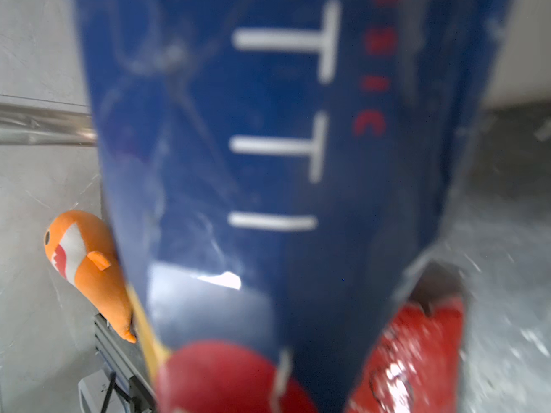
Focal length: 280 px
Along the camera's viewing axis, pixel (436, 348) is 5.7 in out.
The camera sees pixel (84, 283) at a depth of 16.2 in.
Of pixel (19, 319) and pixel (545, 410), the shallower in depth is pixel (545, 410).
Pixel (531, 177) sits 5.4 in from the camera.
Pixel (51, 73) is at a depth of 19.9 in.
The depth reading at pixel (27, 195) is 19.7 in.
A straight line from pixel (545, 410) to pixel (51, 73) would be 29.3 in long.
